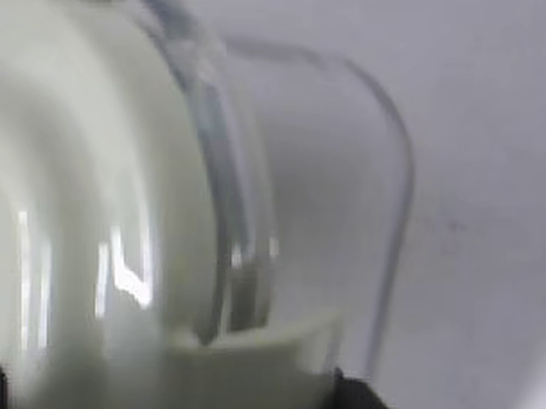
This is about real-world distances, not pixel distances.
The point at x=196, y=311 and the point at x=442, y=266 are 6 cm apart.
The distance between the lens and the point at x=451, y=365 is 14 cm.
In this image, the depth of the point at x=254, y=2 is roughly 16 cm.
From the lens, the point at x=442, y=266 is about 14 cm away.
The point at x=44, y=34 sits 9 cm from the camera.
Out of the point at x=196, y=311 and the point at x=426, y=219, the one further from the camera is the point at x=426, y=219.
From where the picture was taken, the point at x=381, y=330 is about 15 cm away.
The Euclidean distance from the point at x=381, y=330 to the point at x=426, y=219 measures 2 cm.
